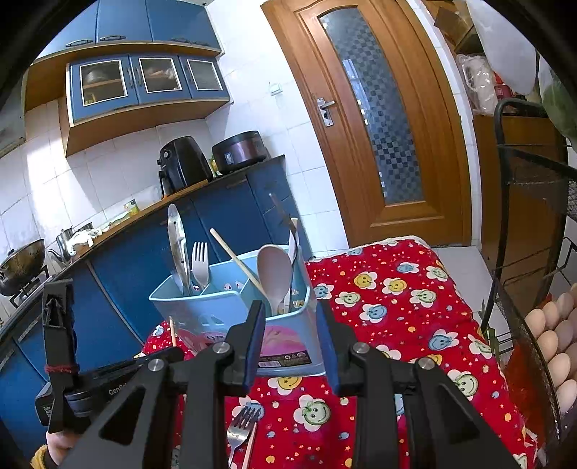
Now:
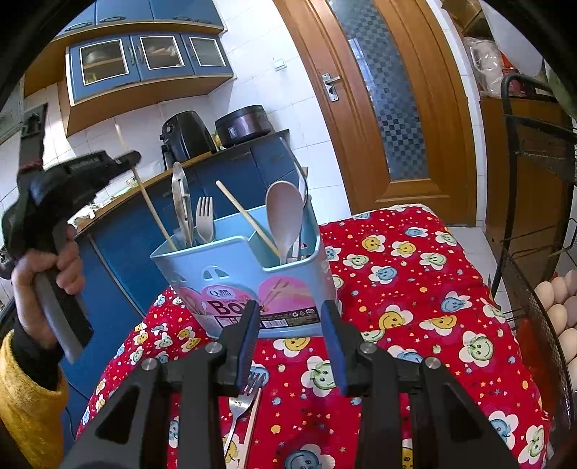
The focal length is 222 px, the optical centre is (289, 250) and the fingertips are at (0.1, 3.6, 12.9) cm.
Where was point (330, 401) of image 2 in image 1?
[320, 435]
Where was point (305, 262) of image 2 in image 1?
[295, 314]
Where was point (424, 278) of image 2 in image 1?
[414, 317]
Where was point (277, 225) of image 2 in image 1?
[268, 283]
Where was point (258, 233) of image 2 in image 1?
[252, 281]
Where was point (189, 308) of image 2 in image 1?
[187, 346]
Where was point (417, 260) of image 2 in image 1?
[407, 297]
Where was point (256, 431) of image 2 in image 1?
[252, 461]
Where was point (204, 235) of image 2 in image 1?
[200, 278]
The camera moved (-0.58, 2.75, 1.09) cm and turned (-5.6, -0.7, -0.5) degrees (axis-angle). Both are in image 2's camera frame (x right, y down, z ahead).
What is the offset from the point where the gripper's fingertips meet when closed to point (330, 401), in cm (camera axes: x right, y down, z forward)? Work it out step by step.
Same point in image 1: (320, 435)
Lens distortion: too large to triangulate
Estimated depth: about 15.6 cm
Right of the camera: about 3.5 cm
Down from the camera: about 13.0 cm
From the fingertips = (right, down, depth) - fingertips = (3.5, 13.0, 15.6) - (0.1, 3.6, 12.9) = (3.4, 9.4, 2.7) cm
Is that point where the fingertips would close? no
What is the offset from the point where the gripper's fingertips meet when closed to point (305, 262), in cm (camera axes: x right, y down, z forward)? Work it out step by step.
Same point in image 1: (295, 314)
Lens distortion: too large to triangulate
Estimated depth: about 18.0 cm
Right of the camera = (x - centre x) * depth / focal length = (305 - 289) * 18.0 / 222 = 1.3 cm
Down from the camera = (y - centre y) * depth / focal length = (262 - 250) * 18.0 / 222 = 1.0 cm
From the fingertips = (right, down, depth) - fingertips = (1.3, 1.0, 18.0) - (0.1, 3.6, 12.9) = (1.2, -2.6, 5.1) cm
Is that point where the fingertips would close? no
